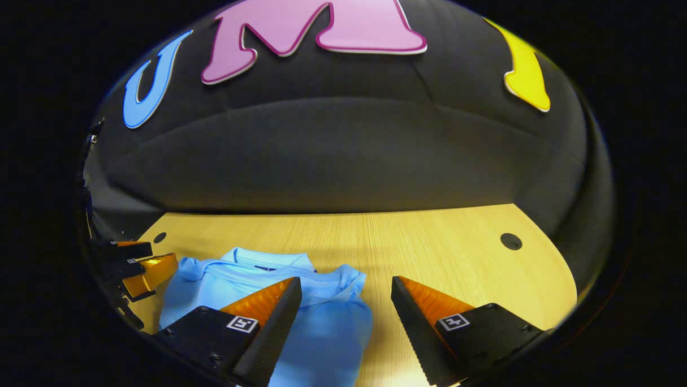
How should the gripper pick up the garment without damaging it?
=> Grasp a fold of the fabric gently and lift it slowly to avoid stretching it.
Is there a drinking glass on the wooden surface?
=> No, there is not.
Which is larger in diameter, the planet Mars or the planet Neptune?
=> Neptune.
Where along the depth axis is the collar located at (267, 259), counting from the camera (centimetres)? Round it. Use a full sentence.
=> Seen from the camera, the collar located at (267, 259) lies at a depth of 26 centimeters.
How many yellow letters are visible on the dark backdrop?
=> One.
